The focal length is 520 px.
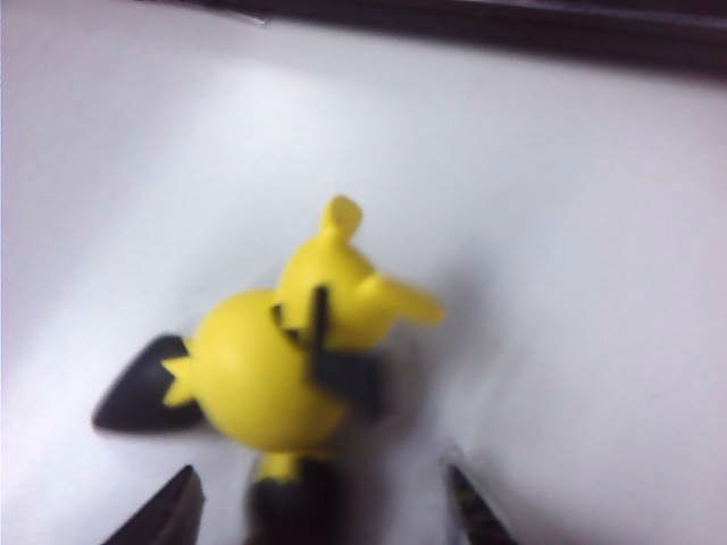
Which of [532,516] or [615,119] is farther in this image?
[615,119]

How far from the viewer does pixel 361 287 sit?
8.9cm

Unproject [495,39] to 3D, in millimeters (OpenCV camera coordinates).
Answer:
(33, -61, 137)

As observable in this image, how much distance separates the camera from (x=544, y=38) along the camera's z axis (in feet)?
0.423

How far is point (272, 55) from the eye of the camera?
158 mm

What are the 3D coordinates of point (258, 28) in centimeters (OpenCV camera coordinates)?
(-3.5, -7.6, 16.3)

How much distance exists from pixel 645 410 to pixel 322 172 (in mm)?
94

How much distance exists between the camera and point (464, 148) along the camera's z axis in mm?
134

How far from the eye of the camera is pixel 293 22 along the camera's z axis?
0.161 metres

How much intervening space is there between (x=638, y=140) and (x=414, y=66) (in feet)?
0.204

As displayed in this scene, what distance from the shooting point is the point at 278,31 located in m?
0.161

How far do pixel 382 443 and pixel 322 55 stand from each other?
4.38 inches

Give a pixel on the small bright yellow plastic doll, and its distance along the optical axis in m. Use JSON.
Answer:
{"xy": [298, 363], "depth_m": 0.091}

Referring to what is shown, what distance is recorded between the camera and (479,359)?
11.3 centimetres

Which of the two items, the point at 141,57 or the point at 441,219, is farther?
the point at 141,57

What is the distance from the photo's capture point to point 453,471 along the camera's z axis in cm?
10.2

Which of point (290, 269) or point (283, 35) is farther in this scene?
point (283, 35)

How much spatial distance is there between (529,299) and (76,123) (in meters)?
0.144
